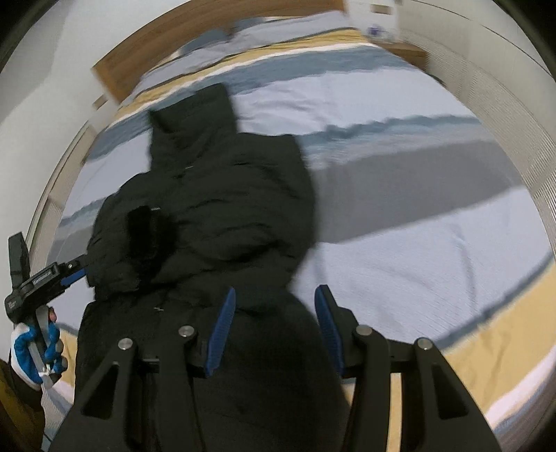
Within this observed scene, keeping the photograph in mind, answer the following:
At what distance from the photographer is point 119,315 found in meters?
0.289

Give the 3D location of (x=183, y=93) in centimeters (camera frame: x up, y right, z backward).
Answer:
(63.3, -41.9, -75.1)

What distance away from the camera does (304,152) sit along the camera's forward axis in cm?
40.5

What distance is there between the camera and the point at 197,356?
6.7cm

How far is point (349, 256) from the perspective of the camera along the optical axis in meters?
0.288

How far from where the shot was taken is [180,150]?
434 millimetres

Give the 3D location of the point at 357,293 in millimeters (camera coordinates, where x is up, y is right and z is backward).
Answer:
(-79, 106, -263)

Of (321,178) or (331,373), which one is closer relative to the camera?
(331,373)

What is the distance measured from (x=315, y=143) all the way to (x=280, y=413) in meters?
0.461

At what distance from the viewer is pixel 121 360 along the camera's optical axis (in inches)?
2.12

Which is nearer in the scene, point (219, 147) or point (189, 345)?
point (189, 345)

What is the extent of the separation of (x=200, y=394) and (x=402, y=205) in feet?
1.308

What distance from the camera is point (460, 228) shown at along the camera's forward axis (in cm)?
25.9

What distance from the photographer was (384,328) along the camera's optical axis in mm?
236

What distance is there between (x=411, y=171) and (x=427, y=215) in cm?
9.5

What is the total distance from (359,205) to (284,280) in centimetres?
17.0

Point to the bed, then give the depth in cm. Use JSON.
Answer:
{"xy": [417, 243], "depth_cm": 27.1}

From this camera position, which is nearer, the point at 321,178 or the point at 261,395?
the point at 261,395
